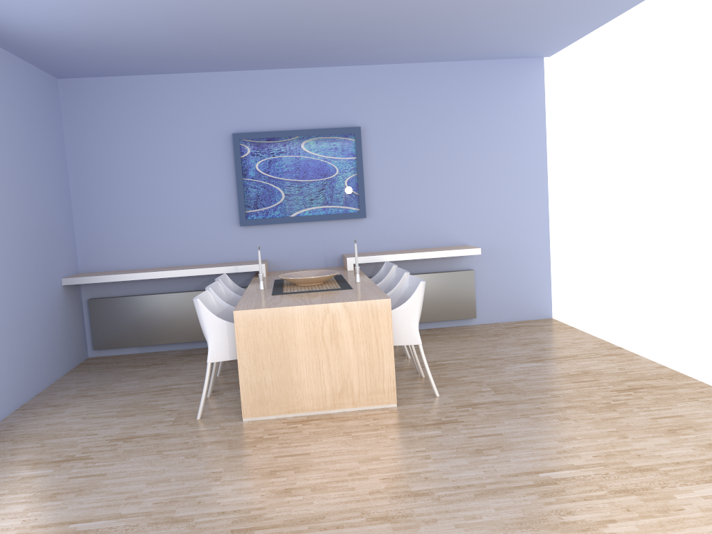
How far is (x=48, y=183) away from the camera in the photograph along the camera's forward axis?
543 cm

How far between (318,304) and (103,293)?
10.2 feet

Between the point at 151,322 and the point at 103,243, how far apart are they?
902 millimetres

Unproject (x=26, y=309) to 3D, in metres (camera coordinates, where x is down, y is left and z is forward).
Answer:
(0.33, 2.57, 4.82)

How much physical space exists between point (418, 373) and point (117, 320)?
309 cm

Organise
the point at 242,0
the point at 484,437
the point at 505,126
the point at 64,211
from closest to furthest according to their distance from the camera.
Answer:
the point at 484,437, the point at 242,0, the point at 64,211, the point at 505,126

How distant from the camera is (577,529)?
2.44 meters

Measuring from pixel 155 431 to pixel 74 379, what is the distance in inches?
72.3

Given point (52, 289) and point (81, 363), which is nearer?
point (52, 289)

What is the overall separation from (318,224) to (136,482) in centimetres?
350

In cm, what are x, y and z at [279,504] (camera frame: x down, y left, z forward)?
(108, 35, 281)

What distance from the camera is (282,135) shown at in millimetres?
6023

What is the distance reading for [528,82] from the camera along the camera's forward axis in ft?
20.6

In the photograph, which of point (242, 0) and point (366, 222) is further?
point (366, 222)

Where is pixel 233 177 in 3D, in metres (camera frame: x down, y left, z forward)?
(-0.88, 1.20, 6.09)

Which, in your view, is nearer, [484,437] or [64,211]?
[484,437]

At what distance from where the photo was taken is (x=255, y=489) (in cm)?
298

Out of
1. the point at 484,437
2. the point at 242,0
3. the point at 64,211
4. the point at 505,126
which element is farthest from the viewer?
the point at 505,126

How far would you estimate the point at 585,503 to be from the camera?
2.63 m

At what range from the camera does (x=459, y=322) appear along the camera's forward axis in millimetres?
6449

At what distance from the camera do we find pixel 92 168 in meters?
5.95

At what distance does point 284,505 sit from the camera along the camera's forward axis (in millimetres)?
2797

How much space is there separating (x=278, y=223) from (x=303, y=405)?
99.9 inches
